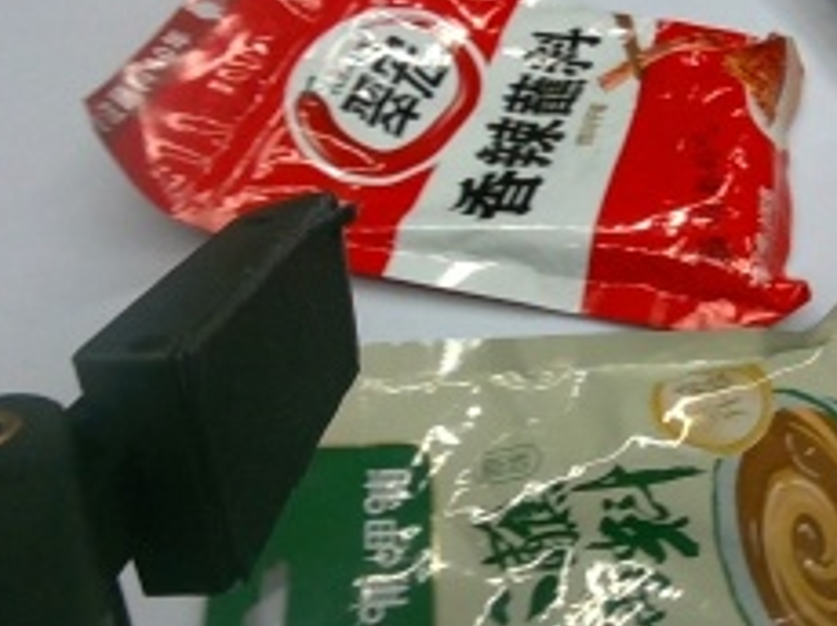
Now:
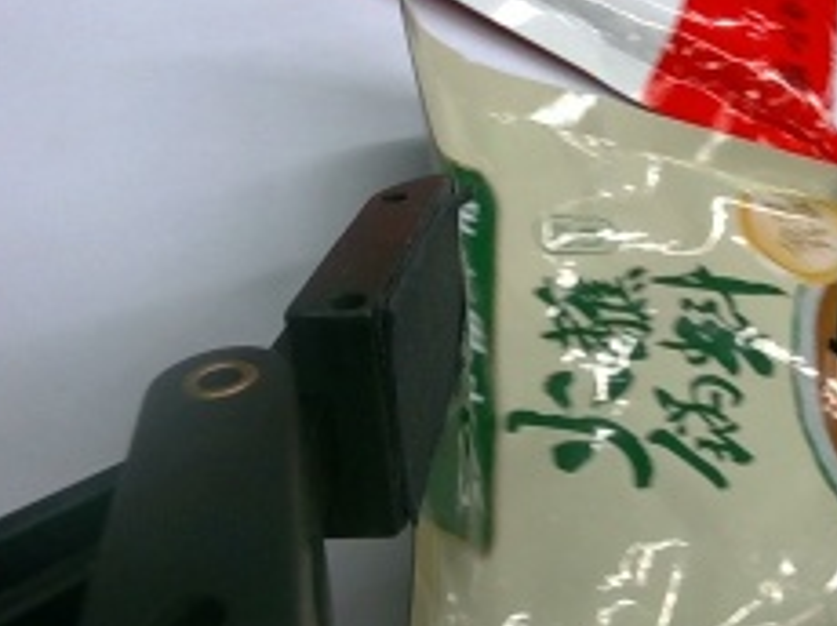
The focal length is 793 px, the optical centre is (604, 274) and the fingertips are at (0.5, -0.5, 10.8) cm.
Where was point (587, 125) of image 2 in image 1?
[512, 364]
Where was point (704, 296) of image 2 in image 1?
[622, 493]
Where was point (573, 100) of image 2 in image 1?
[497, 346]
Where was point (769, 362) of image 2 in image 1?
[693, 542]
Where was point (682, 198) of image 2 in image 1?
[601, 404]
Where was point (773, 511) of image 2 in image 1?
out of view
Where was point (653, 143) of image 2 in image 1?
[574, 360]
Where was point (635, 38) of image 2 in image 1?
[562, 261]
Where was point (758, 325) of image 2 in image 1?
[677, 510]
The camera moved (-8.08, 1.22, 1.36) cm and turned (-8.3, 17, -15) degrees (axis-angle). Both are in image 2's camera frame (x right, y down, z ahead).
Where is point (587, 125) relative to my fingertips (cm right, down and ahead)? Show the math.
Same point in image 1: (512, 364)
Lens distortion: small
Corrected for the turn = (512, 364) rotated by (8.3, -17, 15) degrees = (254, 190)
Parallax in x = 254 - 587 = -333 px
Pixels from centre = 254 - 604 = -350 px
Depth = (focal length * move right - pixels from centre * move ahead) / parallax = (793 * (-8.08) - (-350) * 1.36) / (-333) = (-6407.44 - (-476)) / (-333) = -5931.44 / (-333) = 17.8 cm
Right of the camera = (x - centre x) * depth / focal length = (587 - 604) * 17.8 / 793 = -0.4 cm
Down from the camera = (y - centre y) * depth / focal length = (125 - 274) * 17.8 / 793 = -3.3 cm
From the fingertips = (right, down, depth) - fingertips = (-0.4, -3.3, 17.8) - (0.5, -0.5, 10.8) = (-0.9, -2.8, 7.0) cm
Would the fingertips close on that exact spot? no
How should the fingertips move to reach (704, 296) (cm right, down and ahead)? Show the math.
Same point in image 1: (622, 493)
Lens distortion: small
Corrected for the turn = (622, 493) rotated by (8.3, -17, 15) degrees = (342, 347)
Parallax in x = 342 - 704 = -362 px
Pixels from centre = 342 - 604 = -262 px
Depth = (focal length * move right - pixels from centre * move ahead) / parallax = (793 * (-8.08) - (-262) * 1.36) / (-362) = (-6407.44 - (-356.32)) / (-362) = -6051.12 / (-362) = 16.7 cm
Right of the camera = (x - centre x) * depth / focal length = (704 - 604) * 16.7 / 793 = 2.1 cm
Down from the camera = (y - centre y) * depth / focal length = (296 - 274) * 16.7 / 793 = 0.5 cm
From the fingertips = (right, down, depth) - fingertips = (2.1, 0.5, 16.7) - (0.5, -0.5, 10.8) = (1.6, 1.0, 5.9) cm
Would the fingertips close on that exact spot? no
